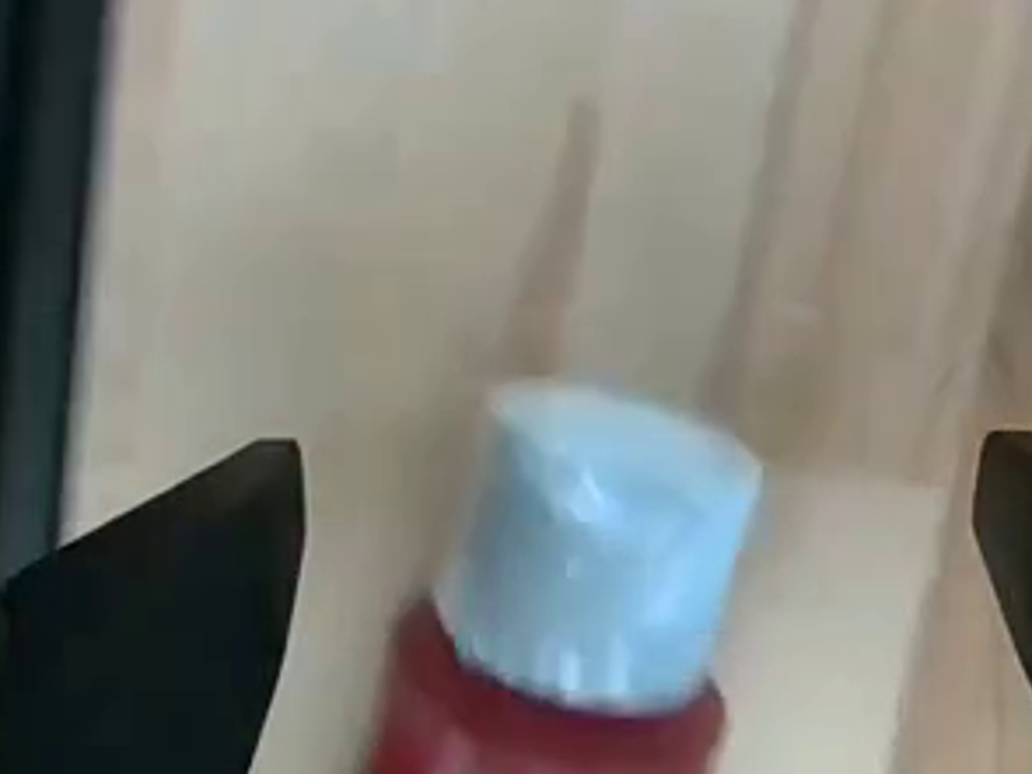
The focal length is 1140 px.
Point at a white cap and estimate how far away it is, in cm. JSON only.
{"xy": [585, 586], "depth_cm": 10.0}
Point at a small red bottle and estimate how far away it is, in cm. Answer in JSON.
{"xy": [547, 744], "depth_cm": 10.0}
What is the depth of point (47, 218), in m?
0.124
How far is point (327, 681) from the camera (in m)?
0.131
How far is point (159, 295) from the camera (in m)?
0.125
